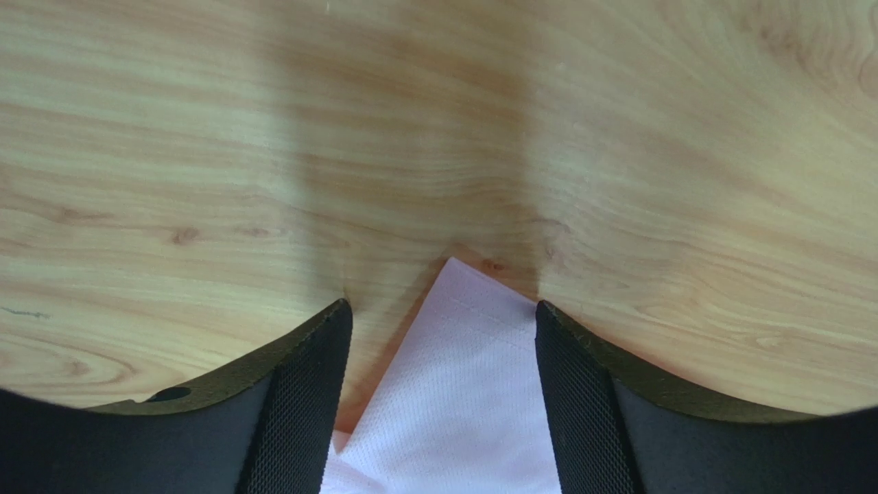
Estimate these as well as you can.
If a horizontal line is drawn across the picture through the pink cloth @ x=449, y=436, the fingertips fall above it.
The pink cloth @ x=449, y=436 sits 0.070 meters from the gripper's fingertips.
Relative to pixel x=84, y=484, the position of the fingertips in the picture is higher.
